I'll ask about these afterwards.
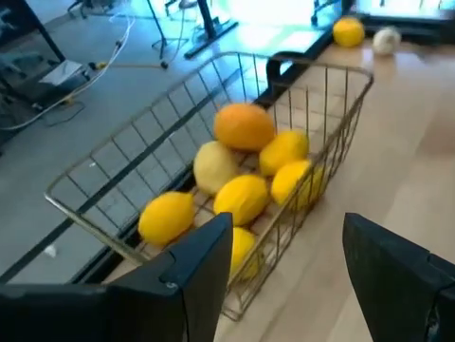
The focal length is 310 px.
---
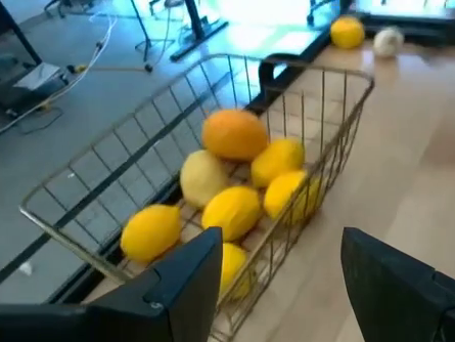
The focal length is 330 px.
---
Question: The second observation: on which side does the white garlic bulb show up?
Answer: right

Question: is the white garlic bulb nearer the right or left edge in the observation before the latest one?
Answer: right

